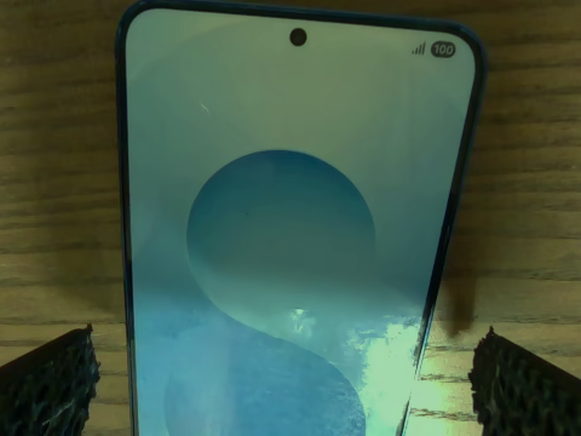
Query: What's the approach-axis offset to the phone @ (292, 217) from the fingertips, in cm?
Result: 1 cm
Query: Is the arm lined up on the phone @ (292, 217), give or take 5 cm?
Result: yes
